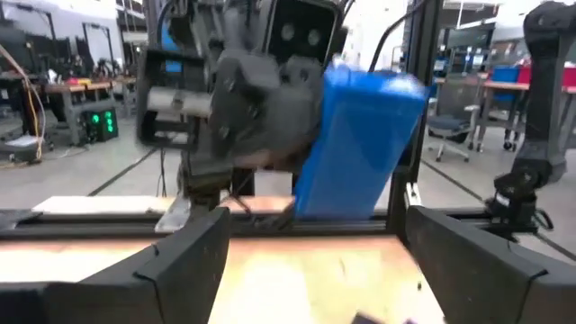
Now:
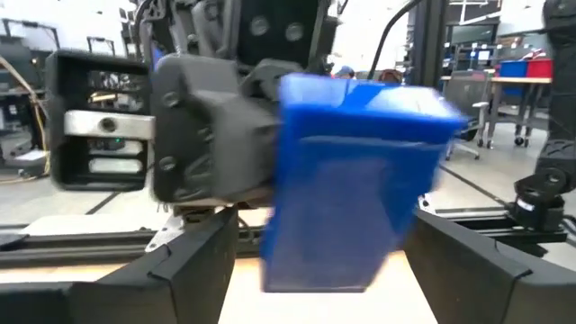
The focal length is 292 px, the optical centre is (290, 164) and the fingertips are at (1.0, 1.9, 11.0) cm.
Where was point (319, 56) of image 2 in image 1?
[331, 55]
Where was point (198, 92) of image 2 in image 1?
[253, 80]
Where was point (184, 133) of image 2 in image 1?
[236, 110]
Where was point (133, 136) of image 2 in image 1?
[193, 113]
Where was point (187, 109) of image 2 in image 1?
[239, 93]
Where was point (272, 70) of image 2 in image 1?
[295, 66]
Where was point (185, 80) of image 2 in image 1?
[243, 71]
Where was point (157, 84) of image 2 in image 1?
[219, 74]
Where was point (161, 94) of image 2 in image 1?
[223, 81]
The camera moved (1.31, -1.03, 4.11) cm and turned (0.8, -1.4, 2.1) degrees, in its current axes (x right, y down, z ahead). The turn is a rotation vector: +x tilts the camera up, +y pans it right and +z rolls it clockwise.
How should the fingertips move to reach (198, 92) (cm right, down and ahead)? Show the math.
Match in image 1: (253, 80)
Lens distortion: small
Corrected for the turn = (253, 80) rotated by (-0.8, 1.4, -2.1) degrees = (257, 86)
Disparity in x = 257 − 198 = 59 px
Pixels from centre = 257 − 290 = -33 px
Depth = (focal length × move right − pixels from centre × move ahead) / disparity = (292 × 1.31 − (-33) × 4.11) / 59 = (382.52 − (-135.63)) / 59 = 518.15 / 59 = 8.8 cm
Right of the camera = (x − centre x) × depth / focal length = (198 − 290) × 8.8 / 292 = -2.8 cm
Down from the camera = (y − centre y) × depth / focal length = (92 − 164) × 8.8 / 292 = -2.2 cm
From the fingertips = (right, down, depth) − fingertips = (-2.8, -2.2, 8.8) − (1.0, 1.9, 11.0) = (-3.8, -4.1, -2.2) cm
Between the fingers? no
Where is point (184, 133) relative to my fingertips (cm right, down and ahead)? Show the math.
Match in image 1: (236, 110)
Lens distortion: small
Corrected for the turn = (236, 110) rotated by (-0.8, 1.4, -2.1) degrees = (242, 116)
Disparity in x = 242 − 184 = 58 px
Pixels from centre = 242 − 290 = -48 px
Depth = (focal length × move right − pixels from centre × move ahead) / disparity = (292 × 1.31 − (-48) × 4.11) / 58 = (382.52 − (-197.28)) / 58 = 579.8 / 58 = 10.0 cm
Right of the camera = (x − centre x) × depth / focal length = (184 − 290) × 10.0 / 292 = -3.6 cm
Down from the camera = (y − centre y) × depth / focal length = (133 − 164) × 10.0 / 292 = -1.1 cm
From the fingertips = (right, down, depth) − fingertips = (-3.6, -1.1, 10.0) − (1.0, 1.9, 11.0) = (-4.6, -3.0, -1.0) cm
Between the fingers? no
